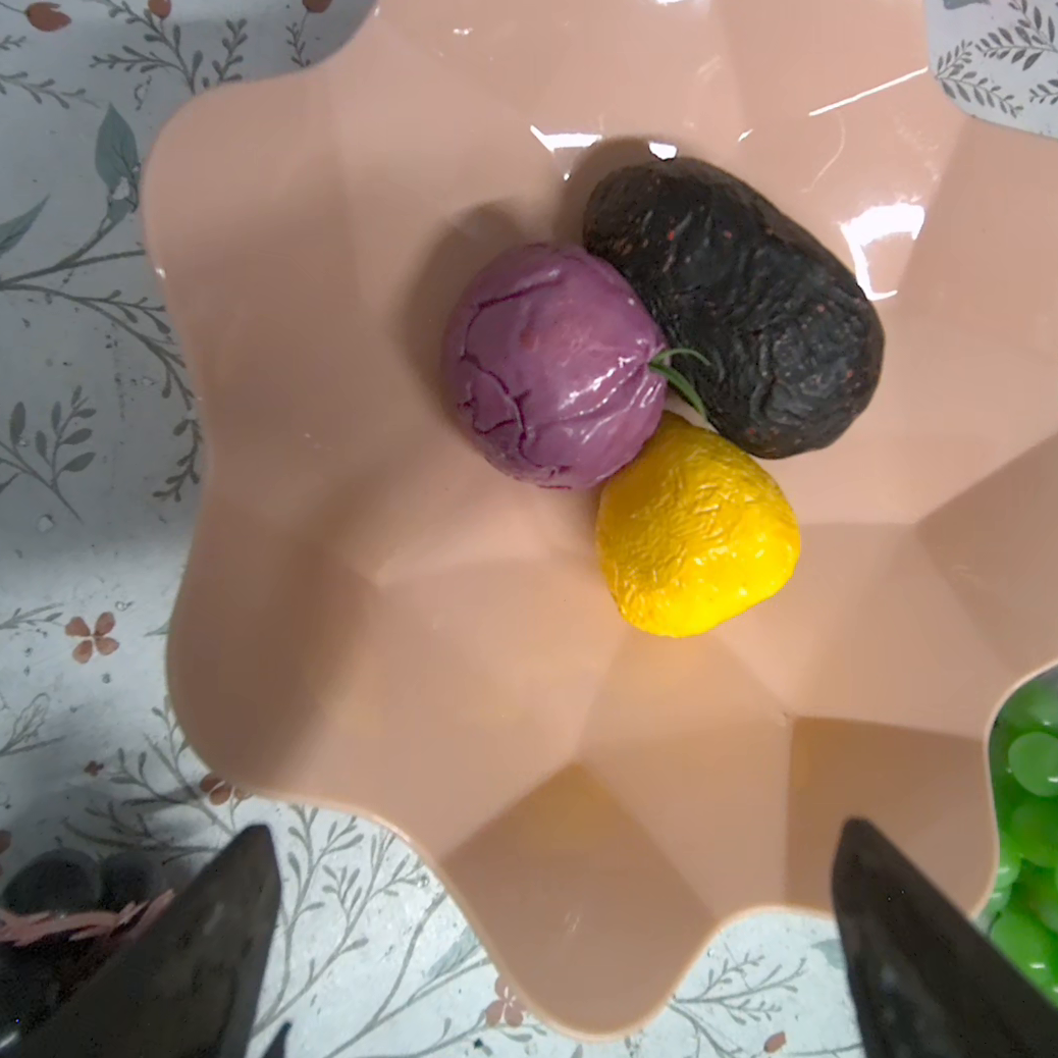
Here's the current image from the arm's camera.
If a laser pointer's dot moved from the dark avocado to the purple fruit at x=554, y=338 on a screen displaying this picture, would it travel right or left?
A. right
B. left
B
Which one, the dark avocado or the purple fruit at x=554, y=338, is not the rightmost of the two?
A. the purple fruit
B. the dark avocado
A
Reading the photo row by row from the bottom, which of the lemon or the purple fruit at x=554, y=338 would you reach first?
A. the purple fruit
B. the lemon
B
